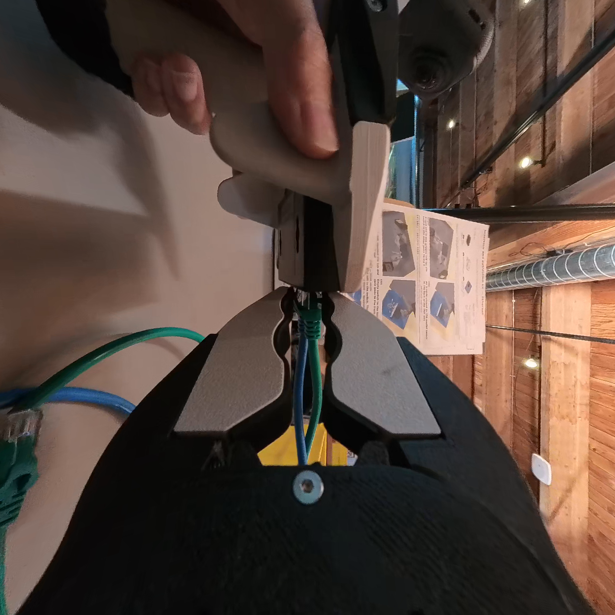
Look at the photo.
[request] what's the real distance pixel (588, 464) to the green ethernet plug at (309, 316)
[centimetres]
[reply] ~430.6 centimetres
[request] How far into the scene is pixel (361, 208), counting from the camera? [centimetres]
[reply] ~8.7 centimetres
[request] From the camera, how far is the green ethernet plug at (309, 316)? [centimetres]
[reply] ~12.7 centimetres
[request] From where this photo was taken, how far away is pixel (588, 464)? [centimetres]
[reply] ~274.5 centimetres
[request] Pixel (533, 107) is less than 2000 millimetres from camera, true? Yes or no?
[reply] No
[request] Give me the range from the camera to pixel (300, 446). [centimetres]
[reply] ~14.6 centimetres
